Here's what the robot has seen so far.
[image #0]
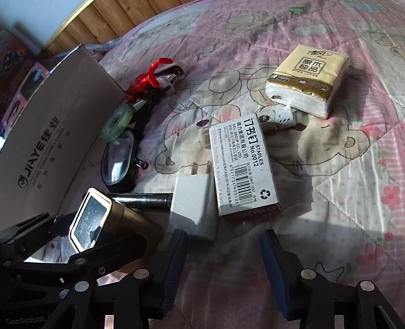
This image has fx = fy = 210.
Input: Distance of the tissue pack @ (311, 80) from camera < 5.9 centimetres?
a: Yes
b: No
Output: b
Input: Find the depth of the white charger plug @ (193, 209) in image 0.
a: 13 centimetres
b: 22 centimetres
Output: a
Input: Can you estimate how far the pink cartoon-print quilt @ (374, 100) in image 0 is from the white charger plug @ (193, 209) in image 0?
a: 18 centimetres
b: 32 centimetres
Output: a
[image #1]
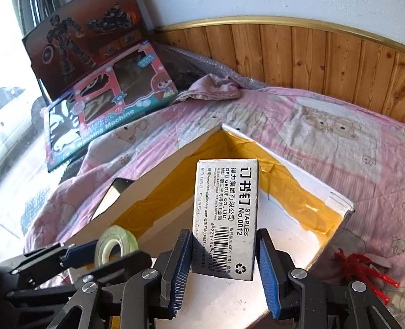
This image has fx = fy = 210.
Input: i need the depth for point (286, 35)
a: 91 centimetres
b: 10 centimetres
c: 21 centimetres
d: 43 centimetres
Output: d
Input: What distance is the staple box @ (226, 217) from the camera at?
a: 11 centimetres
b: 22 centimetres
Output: a
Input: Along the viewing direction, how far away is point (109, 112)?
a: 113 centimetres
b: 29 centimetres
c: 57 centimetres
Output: c
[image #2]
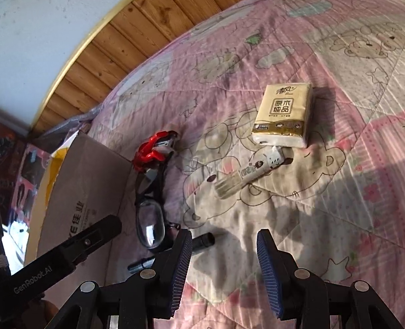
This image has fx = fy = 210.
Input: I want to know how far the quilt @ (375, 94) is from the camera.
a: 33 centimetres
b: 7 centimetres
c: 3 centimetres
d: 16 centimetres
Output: d
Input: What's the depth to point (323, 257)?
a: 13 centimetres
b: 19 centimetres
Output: a
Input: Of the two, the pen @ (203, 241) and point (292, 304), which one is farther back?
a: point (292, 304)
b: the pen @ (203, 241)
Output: b
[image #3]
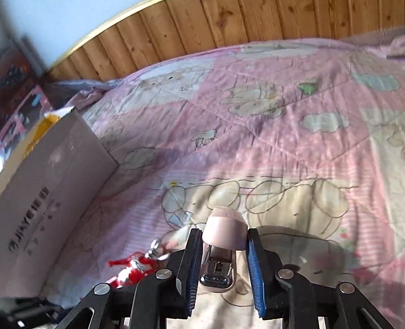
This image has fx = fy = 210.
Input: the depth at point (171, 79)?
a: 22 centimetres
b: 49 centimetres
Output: b
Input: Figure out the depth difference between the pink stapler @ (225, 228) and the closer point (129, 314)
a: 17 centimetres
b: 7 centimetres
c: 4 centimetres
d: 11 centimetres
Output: c
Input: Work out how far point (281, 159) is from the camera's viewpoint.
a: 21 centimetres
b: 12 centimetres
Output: a
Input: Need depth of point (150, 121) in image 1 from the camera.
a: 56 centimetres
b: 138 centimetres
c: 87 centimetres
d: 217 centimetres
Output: a
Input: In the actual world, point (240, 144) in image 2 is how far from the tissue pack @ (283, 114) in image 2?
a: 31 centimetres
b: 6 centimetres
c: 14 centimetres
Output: b
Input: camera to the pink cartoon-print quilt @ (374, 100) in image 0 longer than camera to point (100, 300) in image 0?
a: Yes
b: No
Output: a
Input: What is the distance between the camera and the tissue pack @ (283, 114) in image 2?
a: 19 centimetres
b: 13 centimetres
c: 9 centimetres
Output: a
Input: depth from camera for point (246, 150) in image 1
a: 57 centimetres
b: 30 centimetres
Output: b
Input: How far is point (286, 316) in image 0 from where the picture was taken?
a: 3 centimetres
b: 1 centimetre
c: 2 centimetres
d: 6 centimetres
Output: d
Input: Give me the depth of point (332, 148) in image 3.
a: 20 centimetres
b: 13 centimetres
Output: a
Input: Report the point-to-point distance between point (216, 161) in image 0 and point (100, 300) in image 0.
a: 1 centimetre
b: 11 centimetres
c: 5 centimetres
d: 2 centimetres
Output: b
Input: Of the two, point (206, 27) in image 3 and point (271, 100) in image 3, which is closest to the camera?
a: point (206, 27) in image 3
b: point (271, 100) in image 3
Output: b
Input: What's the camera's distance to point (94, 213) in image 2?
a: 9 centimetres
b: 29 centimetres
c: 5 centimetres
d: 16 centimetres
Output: b
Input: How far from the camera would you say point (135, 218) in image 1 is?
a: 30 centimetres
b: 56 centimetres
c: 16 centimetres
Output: a
